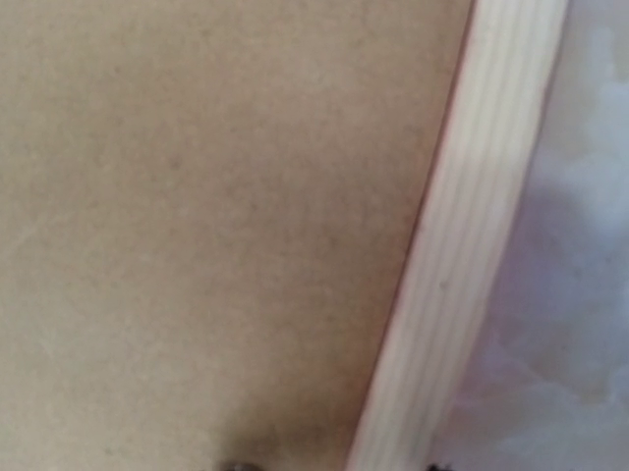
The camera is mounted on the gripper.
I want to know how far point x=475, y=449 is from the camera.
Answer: 3.9in
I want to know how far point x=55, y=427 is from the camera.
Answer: 4.3in
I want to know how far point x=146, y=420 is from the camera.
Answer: 4.1in
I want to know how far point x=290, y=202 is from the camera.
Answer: 3.8in
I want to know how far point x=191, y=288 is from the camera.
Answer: 3.9in
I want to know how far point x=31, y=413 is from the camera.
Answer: 4.3in
